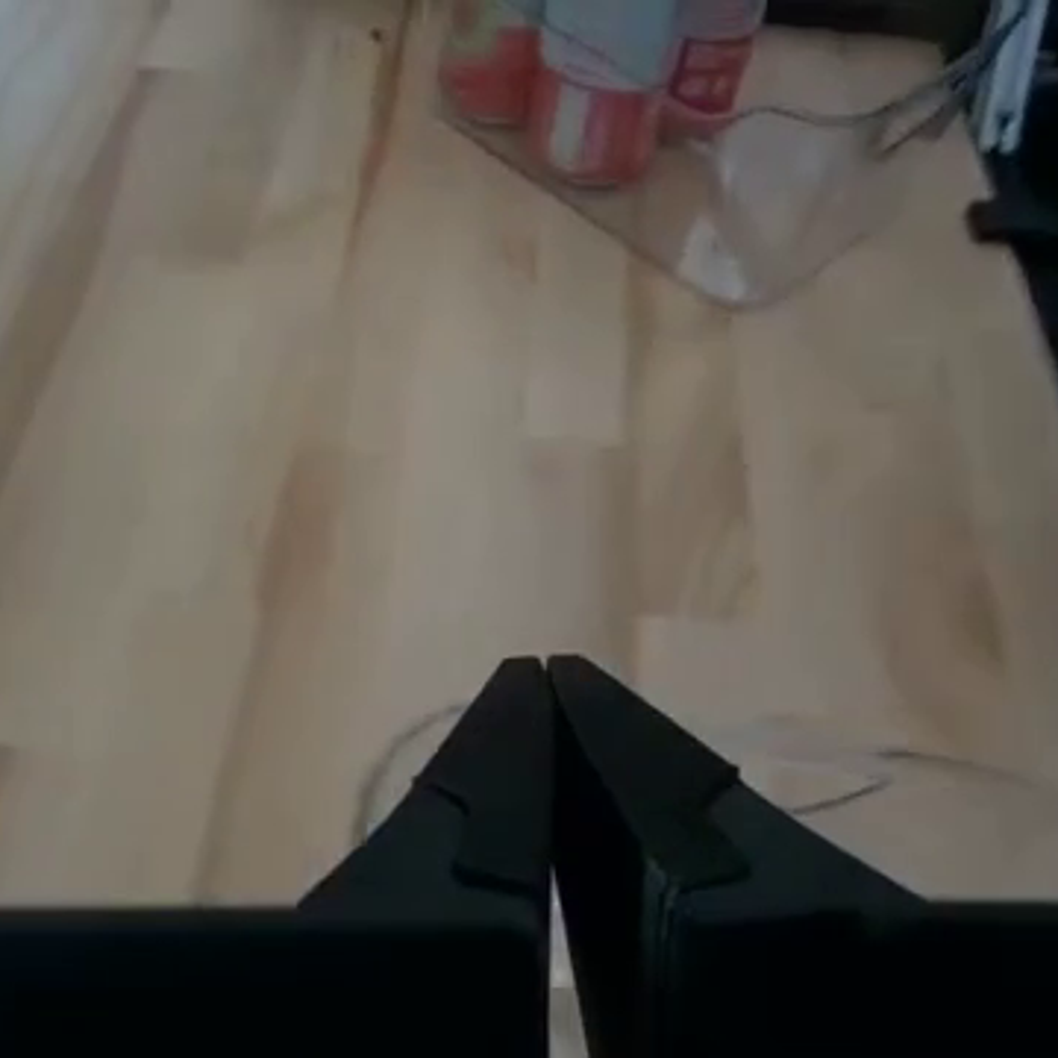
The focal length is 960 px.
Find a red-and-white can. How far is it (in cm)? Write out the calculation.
Pixel: (586, 63)
Edges: (538, 78), (660, 98)
Size in the image = sqrt((660 - 538)^2 + (98 - 78)^2) = 124 px
True size ≈ 5.8 cm
Depth = focal length * true size / size in the image = 960 * 5.8 / 124 = 44.9 cm
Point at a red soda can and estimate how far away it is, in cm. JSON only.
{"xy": [727, 57], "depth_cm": 46.7}
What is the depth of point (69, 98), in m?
0.511
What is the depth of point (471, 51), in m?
0.473
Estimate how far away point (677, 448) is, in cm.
40.0
